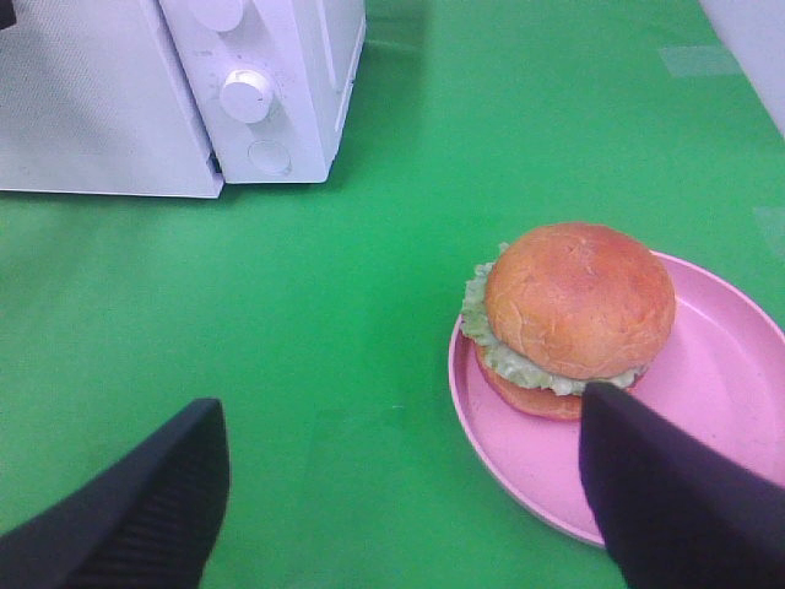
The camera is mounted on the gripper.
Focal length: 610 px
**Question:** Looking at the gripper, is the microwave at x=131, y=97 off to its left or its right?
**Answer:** Left

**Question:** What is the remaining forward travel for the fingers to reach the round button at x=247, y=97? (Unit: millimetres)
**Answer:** Roughly 372 millimeters

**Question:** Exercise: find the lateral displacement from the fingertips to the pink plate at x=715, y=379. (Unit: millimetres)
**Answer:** 210 millimeters right

